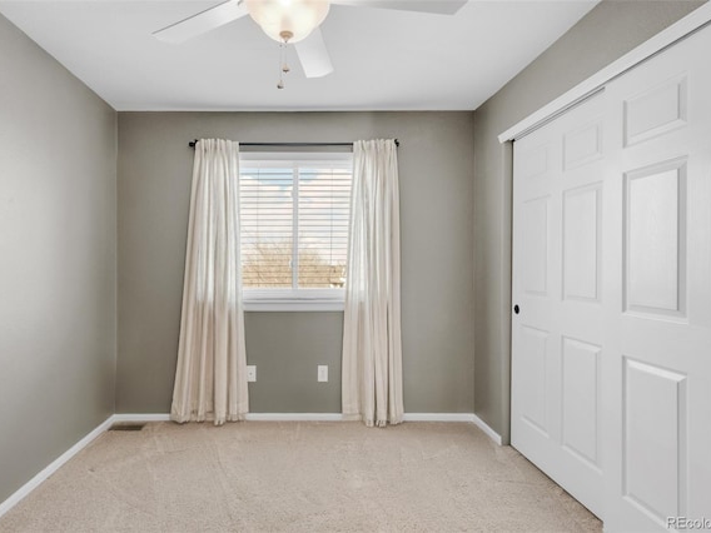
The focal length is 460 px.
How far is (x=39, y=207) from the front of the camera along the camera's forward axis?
2593mm

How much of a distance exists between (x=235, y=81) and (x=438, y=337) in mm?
2443

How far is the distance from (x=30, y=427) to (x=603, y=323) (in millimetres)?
3058

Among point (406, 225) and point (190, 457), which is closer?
point (190, 457)

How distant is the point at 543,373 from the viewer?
281 centimetres

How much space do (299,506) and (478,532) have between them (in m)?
0.89

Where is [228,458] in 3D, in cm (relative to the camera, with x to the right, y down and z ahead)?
(-82, 124, 293)

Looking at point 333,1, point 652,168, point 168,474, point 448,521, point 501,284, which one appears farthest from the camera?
point 501,284

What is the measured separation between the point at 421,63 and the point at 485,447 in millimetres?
2575

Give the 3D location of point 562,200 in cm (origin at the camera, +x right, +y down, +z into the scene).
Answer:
(116, -37, 260)

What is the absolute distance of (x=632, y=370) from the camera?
6.57ft

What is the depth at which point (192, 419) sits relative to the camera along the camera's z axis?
355cm

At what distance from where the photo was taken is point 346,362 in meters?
3.63

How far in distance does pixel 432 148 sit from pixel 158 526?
3.12m

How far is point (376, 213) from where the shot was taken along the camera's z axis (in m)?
3.61

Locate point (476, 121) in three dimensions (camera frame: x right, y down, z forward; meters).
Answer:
(0.97, -1.16, 3.69)

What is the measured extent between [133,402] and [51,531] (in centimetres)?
156

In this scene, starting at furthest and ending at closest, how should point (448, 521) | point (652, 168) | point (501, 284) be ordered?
point (501, 284) > point (448, 521) > point (652, 168)

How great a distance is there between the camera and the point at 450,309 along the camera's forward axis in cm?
375

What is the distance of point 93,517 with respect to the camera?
2238 millimetres

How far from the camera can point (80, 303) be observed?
308 centimetres

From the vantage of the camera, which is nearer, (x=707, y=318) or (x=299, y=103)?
(x=707, y=318)

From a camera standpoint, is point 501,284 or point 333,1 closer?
point 333,1
